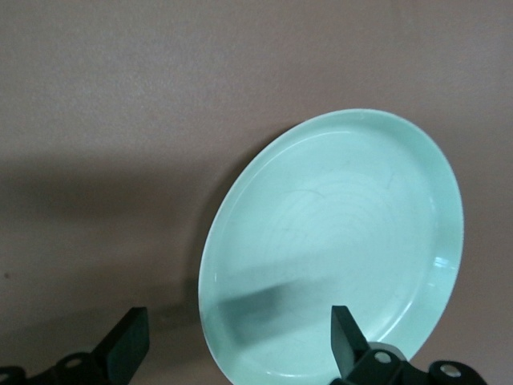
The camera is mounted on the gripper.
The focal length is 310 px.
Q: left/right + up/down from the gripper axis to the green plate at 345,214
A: 6.4 centimeters to the right, 4.8 centimeters up
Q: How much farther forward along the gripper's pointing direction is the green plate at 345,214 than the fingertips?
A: about 3.5 centimeters
